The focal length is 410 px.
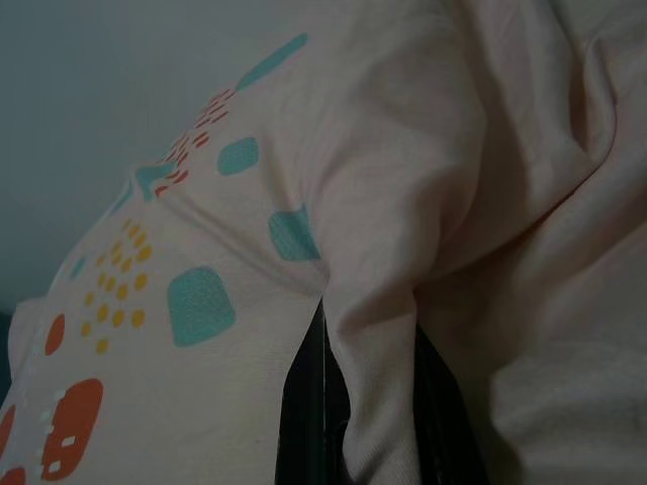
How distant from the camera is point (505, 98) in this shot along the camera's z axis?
114 millimetres

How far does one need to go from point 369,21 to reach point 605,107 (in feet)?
0.247

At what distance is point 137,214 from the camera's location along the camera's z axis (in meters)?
0.177

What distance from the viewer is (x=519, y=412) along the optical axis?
0.259 feet

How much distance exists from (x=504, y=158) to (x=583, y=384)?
56 mm

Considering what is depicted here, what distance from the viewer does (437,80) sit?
0.376ft

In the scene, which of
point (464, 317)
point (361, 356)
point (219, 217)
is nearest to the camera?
point (361, 356)

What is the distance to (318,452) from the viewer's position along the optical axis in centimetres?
6.6

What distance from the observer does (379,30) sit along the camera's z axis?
13.1cm

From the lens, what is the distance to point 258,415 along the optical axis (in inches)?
3.94

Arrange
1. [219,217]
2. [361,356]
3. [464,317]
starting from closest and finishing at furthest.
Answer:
[361,356] → [464,317] → [219,217]

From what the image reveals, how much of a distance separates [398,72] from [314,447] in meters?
0.097

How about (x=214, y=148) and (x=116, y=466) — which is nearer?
(x=116, y=466)

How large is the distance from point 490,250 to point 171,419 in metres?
0.097

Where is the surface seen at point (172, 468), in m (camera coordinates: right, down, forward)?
(-0.038, 0.058, 0.107)

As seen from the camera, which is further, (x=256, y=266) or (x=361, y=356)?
(x=256, y=266)

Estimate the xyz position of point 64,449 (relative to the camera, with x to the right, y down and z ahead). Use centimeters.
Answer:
(-8.6, 6.9, 13.9)

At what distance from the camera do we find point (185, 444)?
0.108 m

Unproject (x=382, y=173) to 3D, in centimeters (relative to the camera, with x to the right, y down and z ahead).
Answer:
(1.4, -1.5, 9.6)

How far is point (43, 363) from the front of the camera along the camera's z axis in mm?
174

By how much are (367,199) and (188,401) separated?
0.074 metres

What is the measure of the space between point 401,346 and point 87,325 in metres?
0.140

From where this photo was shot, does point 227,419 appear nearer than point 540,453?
No
